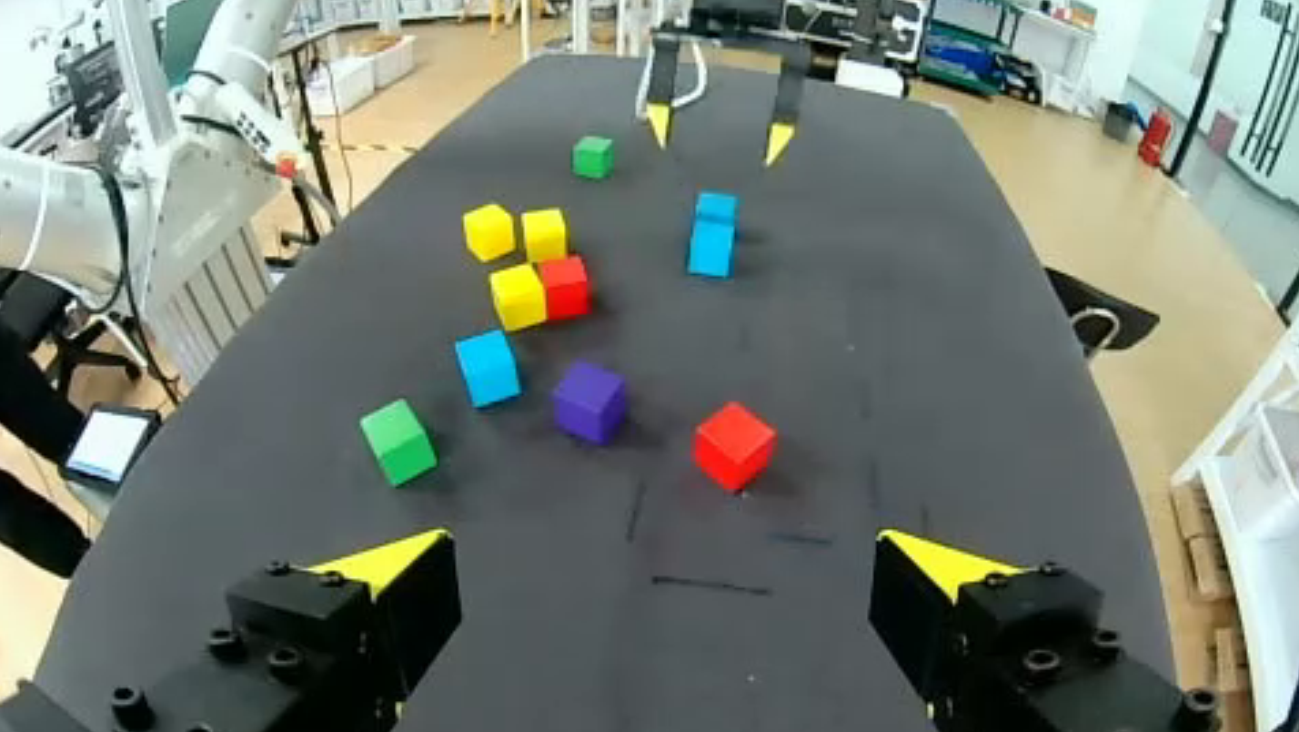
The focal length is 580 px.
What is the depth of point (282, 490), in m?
0.27
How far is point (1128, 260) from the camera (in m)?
2.05
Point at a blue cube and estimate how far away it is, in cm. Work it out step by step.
Pixel: (489, 364)
Edge pixels: (479, 338), (499, 400)
Size in the image = sqrt((499 - 479)^2 + (400 - 338)^2) = 65 px
True size ≈ 3.8 cm
Depth = focal length * true size / size in the image = 580 * 3.8 / 65 = 33.9 cm
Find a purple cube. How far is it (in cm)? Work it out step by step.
Pixel: (593, 397)
Edge pixels: (574, 435), (606, 372)
Size in the image = sqrt((606 - 574)^2 + (435 - 372)^2) = 71 px
True size ≈ 4.0 cm
Depth = focal length * true size / size in the image = 580 * 4.0 / 71 = 32.7 cm
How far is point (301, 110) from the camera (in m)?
1.29
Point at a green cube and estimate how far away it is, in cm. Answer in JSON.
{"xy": [399, 441], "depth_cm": 27.0}
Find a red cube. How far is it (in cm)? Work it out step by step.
Pixel: (732, 446)
Edge pixels: (707, 473), (759, 421)
Size in the image = sqrt((759 - 707)^2 + (473 - 421)^2) = 74 px
True size ≈ 3.9 cm
Depth = focal length * true size / size in the image = 580 * 3.9 / 74 = 30.6 cm
